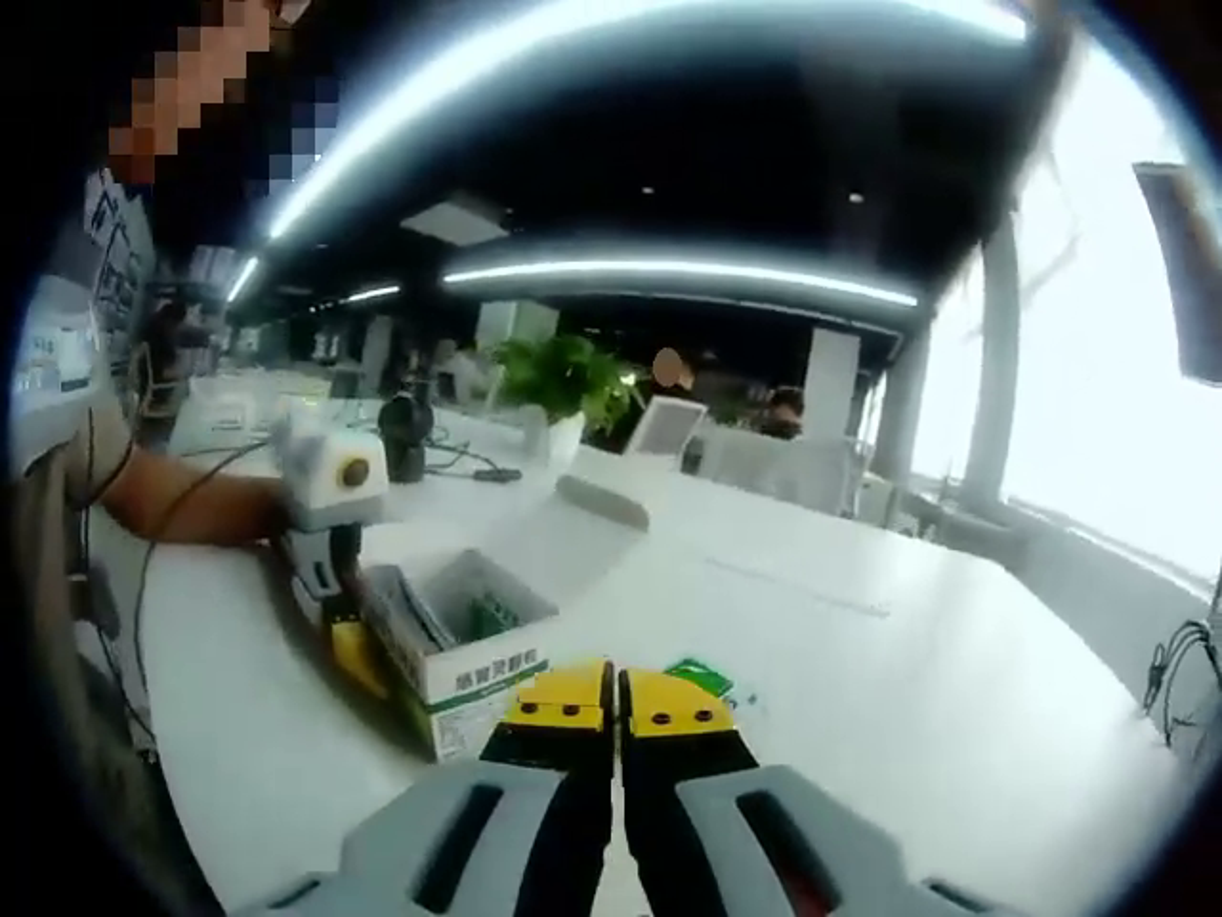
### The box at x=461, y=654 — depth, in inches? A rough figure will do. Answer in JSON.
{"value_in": 6}

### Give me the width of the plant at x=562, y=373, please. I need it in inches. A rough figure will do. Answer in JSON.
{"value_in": 8}

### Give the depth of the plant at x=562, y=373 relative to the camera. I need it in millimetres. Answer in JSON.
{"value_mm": 864}

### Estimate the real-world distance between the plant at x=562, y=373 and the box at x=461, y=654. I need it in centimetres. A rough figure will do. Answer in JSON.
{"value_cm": 78}

